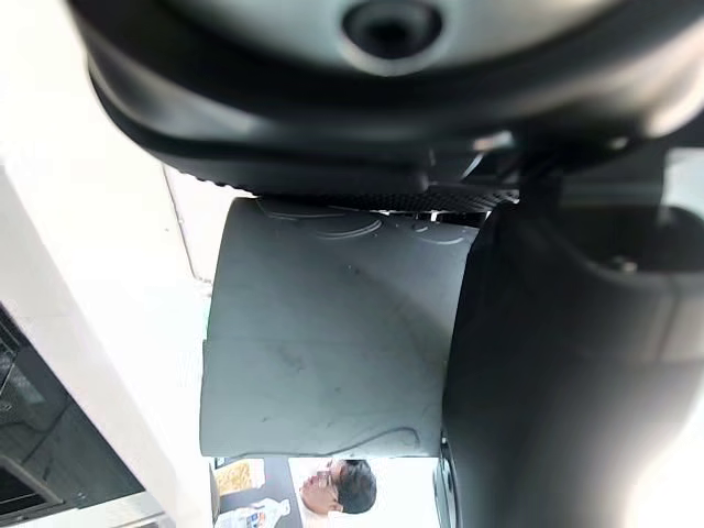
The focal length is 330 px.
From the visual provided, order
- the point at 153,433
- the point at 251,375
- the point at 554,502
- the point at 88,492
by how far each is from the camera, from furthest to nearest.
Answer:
the point at 88,492 → the point at 153,433 → the point at 251,375 → the point at 554,502

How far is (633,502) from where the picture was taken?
0.039m

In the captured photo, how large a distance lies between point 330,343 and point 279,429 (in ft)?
0.066

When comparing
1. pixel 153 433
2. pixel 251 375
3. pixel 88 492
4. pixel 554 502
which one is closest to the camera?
pixel 554 502

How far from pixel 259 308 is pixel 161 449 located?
0.400 metres

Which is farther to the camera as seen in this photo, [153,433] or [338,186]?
[153,433]

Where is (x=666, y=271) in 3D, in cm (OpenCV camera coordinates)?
(3.5, -0.1, 3.8)

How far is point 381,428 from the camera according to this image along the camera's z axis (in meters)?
0.068

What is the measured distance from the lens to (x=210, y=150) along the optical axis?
0.053 m

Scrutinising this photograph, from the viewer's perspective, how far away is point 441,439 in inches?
2.71

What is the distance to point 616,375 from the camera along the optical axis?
3.9cm

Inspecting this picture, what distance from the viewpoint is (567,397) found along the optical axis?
0.139 ft

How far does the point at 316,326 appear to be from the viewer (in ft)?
0.222

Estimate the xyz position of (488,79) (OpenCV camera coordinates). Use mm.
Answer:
(16, -26, 41)

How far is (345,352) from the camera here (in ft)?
0.221

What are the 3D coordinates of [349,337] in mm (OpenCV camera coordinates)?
(-3, 11, 68)

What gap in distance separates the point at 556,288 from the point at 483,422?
0.026 metres

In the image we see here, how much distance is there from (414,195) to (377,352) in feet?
0.106

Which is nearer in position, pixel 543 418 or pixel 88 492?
pixel 543 418

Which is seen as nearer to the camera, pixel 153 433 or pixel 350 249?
pixel 350 249

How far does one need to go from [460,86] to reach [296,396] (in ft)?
0.198

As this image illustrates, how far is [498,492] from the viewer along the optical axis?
0.051m

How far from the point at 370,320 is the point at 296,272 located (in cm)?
1.9
